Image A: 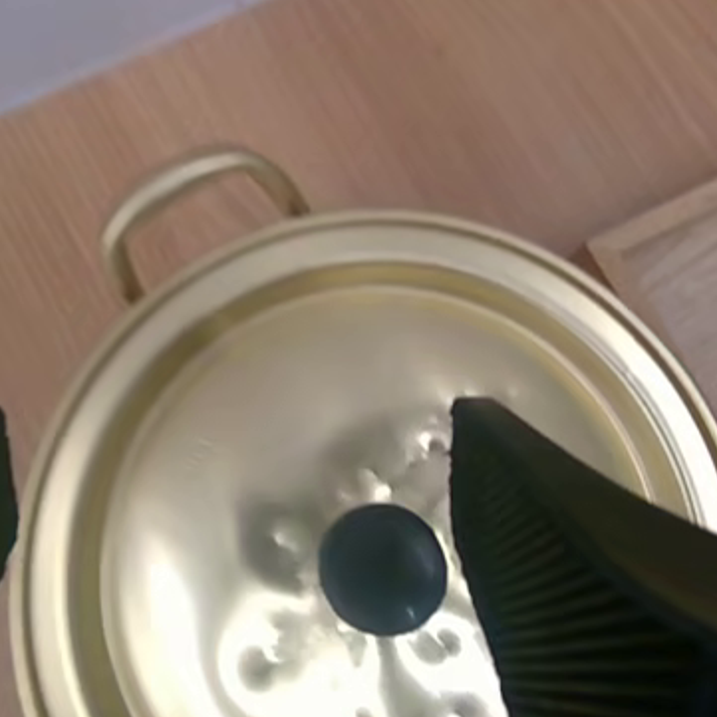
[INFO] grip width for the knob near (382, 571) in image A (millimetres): 26
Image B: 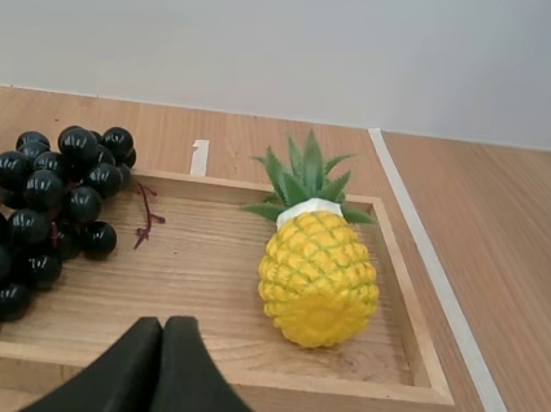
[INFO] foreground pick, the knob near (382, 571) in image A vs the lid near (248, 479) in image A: knob
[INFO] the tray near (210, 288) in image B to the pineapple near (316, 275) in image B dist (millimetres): 80
